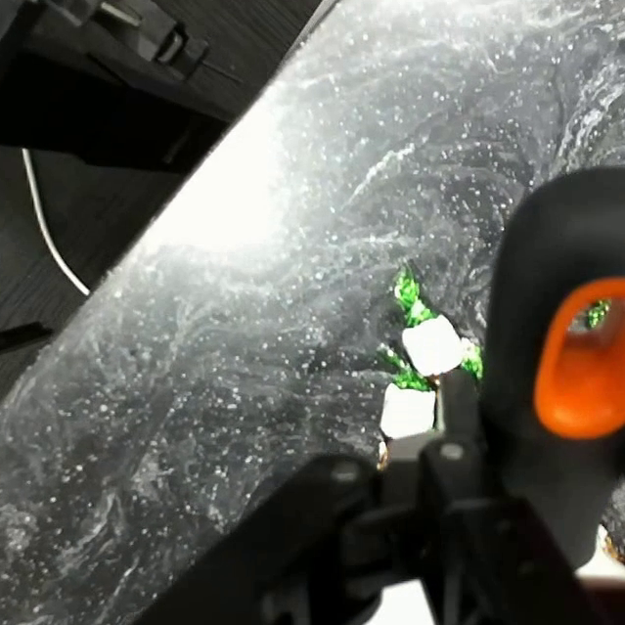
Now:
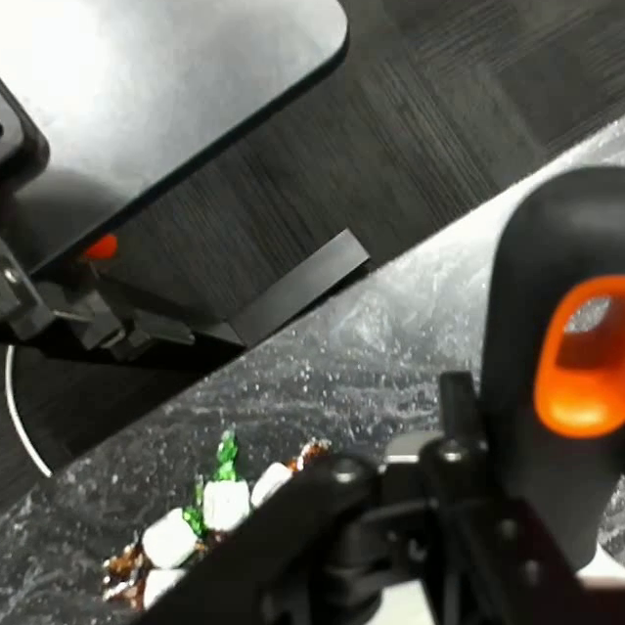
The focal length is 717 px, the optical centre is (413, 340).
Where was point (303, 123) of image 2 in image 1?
out of view
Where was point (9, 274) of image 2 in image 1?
out of view
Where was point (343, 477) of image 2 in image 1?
on the gripper
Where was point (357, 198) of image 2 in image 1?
out of view
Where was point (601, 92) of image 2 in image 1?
out of view
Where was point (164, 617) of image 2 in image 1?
on the gripper
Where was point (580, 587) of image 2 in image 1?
on the gripper
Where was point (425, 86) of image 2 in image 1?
out of view
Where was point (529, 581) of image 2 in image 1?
on the gripper
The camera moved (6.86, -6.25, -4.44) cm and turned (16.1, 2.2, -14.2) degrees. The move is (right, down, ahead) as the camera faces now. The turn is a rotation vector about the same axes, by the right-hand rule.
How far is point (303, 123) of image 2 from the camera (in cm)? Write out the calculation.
In image 1: out of view, so can't triangulate
Depth by eye ≈ 144.1 cm
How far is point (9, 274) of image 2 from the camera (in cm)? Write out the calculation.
In image 1: out of view, so can't triangulate
Depth by eye ≈ 30.4 cm
